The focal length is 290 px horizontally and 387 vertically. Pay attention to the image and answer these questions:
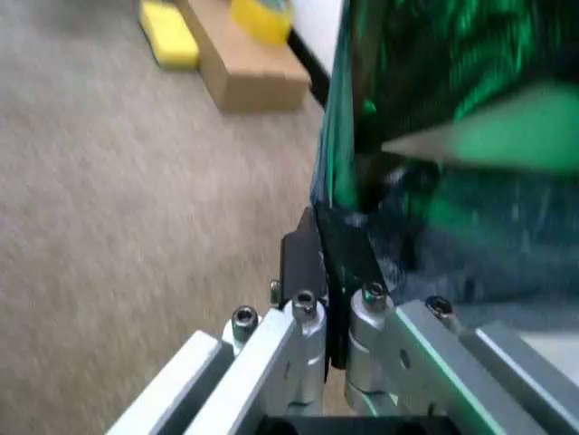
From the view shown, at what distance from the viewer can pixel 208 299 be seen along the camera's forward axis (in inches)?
12.29

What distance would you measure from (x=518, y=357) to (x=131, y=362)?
0.276 metres

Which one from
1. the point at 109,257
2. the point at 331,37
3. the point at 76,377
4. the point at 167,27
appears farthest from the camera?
the point at 331,37

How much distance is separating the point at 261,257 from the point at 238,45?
0.958 ft

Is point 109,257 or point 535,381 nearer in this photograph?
point 535,381

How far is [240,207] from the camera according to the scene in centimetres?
39.6

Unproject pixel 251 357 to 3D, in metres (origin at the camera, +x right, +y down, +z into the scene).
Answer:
(-0.008, 0.024, 0.067)

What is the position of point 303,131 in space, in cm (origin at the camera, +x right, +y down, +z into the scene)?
(3.1, -12.6, 56.4)

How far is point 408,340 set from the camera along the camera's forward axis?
7.2 cm

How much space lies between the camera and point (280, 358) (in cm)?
6.9

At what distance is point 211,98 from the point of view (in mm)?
492

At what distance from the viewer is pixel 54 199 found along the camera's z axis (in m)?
0.300

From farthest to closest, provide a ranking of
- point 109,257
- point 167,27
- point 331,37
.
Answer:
point 331,37 > point 167,27 > point 109,257

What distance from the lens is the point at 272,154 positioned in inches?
19.10

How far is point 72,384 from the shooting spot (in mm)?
230

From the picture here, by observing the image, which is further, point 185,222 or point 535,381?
point 185,222

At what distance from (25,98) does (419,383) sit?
462 millimetres

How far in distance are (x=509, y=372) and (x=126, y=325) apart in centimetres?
28.7

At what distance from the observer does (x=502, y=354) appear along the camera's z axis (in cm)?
6.6

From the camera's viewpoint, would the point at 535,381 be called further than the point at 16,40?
No

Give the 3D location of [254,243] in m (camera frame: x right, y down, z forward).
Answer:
(-0.042, 0.023, 0.375)

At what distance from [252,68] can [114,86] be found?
206 mm

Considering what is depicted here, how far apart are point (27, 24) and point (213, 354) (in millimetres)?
527
